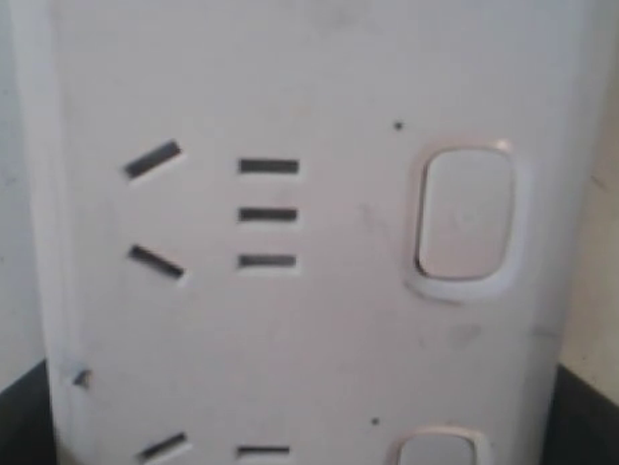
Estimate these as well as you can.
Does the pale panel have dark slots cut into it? Yes, the panel has several narrow dark slots.
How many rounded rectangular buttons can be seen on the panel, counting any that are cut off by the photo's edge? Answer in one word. Two
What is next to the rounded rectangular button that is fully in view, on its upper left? A small dark dot is on the panel just to the upper left of that button.
how to center the jaws on the switches located at <466, 219>? left or right, up or down, how much Right by 19 mm / up by 44 mm
